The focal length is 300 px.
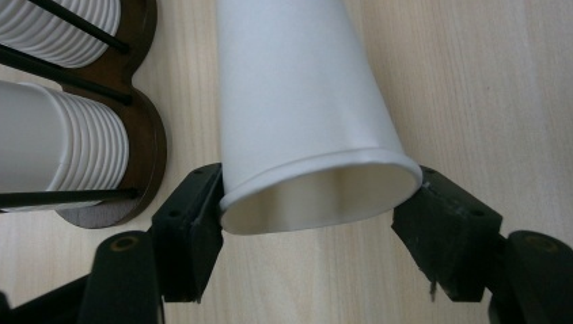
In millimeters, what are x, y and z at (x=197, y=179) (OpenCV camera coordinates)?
(-25, 5, 82)

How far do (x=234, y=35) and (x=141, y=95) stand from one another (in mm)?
148

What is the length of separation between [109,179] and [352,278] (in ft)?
0.525

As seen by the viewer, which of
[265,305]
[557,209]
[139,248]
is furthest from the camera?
[265,305]

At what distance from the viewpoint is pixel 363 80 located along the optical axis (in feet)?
0.248

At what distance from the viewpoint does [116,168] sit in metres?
0.189

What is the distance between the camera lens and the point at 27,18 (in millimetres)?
164

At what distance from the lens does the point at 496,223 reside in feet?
0.207

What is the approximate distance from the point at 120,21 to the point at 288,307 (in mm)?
223

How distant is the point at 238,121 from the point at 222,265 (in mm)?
137

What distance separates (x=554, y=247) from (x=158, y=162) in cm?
19.6

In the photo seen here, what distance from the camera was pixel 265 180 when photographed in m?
0.064

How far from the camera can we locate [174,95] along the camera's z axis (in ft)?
0.672

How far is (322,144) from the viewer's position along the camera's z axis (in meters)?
0.063

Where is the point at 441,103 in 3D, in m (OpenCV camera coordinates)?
(0.084, -0.032, 0.159)

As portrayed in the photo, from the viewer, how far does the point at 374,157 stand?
63 mm

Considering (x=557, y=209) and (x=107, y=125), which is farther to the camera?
(x=107, y=125)

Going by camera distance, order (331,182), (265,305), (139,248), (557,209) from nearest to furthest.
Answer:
1. (139,248)
2. (331,182)
3. (557,209)
4. (265,305)

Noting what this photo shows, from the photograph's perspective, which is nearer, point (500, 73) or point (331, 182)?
point (331, 182)

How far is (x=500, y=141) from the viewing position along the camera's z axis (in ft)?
0.494

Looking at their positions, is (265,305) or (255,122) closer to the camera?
(255,122)

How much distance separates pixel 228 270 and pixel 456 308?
129mm

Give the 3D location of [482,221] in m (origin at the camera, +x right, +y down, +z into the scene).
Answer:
(0.042, 0.013, 0.063)
